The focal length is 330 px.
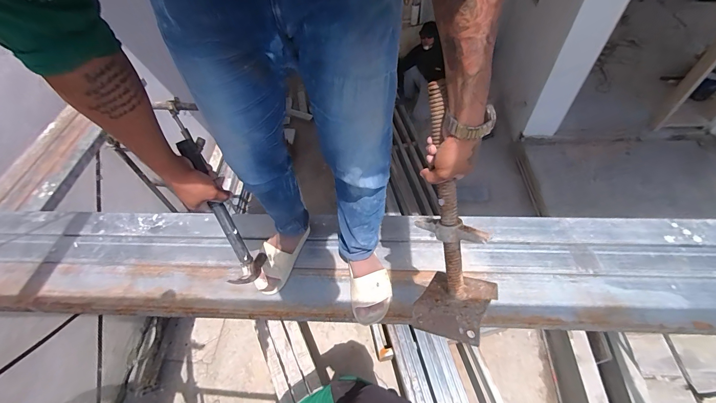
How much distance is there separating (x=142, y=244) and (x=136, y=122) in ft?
2.619

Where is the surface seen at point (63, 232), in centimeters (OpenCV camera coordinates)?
(-102.1, 10.9, 113.8)

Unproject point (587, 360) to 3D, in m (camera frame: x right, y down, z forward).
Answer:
(1.498, 1.038, 2.137)

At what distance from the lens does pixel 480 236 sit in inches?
21.30

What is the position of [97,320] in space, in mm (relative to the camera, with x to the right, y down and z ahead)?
(-1601, 732, 2019)

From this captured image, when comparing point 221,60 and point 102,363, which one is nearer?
point 221,60

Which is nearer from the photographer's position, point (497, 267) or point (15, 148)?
point (497, 267)

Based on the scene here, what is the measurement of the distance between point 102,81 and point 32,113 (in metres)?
1.721

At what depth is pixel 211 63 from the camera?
0.500 meters

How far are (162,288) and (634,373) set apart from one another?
109.26 inches

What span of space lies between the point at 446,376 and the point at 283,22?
2327mm

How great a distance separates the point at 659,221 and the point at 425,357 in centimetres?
163.6

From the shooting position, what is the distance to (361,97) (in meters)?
0.527

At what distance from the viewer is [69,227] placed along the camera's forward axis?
1150 millimetres

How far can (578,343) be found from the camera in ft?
7.151

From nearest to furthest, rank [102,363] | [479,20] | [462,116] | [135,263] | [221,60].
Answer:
[479,20] < [462,116] < [221,60] < [135,263] < [102,363]

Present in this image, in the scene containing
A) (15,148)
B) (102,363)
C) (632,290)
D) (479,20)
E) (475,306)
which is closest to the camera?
(479,20)

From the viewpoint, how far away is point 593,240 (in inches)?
41.85

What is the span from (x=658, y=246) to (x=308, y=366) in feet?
5.805

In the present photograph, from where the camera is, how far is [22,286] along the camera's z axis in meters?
1.015

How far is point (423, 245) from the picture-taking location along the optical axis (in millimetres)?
1076

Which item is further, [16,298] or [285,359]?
[285,359]

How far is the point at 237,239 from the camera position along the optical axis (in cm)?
70.4
